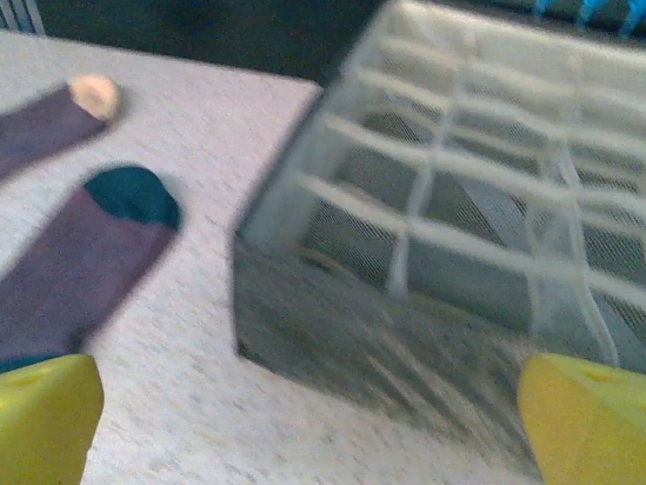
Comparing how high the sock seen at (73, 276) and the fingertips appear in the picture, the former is higher.
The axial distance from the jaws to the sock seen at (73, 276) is 17.7 centimetres.
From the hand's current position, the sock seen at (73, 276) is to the left.
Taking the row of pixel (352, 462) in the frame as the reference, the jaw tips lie above it.
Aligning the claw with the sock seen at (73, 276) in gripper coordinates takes 15.0 centimetres to the left and 9.9 centimetres down.
